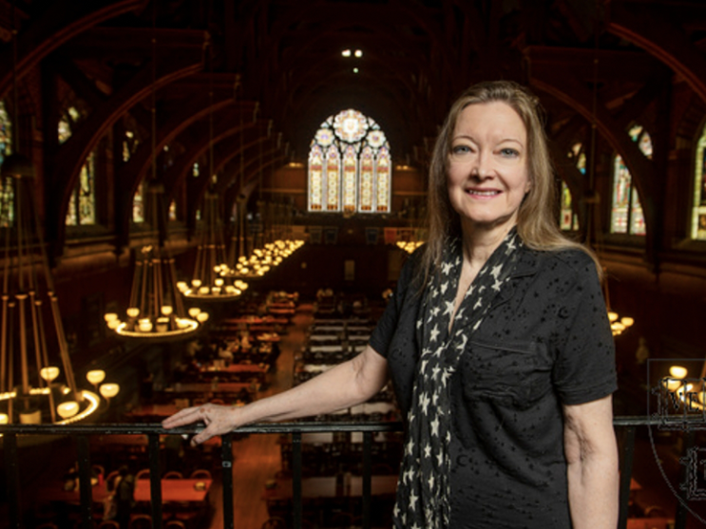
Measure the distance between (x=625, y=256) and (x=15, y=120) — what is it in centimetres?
1019

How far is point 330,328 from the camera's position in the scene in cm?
1682

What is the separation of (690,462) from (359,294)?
869 inches

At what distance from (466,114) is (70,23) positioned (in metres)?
5.62

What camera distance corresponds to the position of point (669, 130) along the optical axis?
9.31 meters

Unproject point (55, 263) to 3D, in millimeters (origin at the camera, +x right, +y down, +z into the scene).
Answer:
(-4333, -14, 8096)

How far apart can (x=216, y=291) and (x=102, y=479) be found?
3099 millimetres

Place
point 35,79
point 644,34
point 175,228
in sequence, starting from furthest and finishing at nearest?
point 175,228 → point 35,79 → point 644,34

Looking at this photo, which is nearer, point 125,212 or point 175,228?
point 125,212

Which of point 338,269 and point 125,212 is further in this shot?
point 338,269

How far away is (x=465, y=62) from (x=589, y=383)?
1187 cm

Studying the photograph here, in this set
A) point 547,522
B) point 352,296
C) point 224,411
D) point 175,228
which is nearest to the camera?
point 547,522

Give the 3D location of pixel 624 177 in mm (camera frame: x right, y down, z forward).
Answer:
(5629, -1811, 11418)

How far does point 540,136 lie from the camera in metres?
1.37

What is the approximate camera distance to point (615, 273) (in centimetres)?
1108

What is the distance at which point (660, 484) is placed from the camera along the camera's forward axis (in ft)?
28.3

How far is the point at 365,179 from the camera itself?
27.0 meters

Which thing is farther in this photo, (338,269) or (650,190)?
(338,269)

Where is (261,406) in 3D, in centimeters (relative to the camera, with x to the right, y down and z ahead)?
(-26, 41, 160)

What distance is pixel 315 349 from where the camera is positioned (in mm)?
14078

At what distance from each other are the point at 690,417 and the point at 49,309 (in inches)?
359

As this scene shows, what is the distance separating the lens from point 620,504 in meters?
1.61

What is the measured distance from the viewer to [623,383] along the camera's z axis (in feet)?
35.7
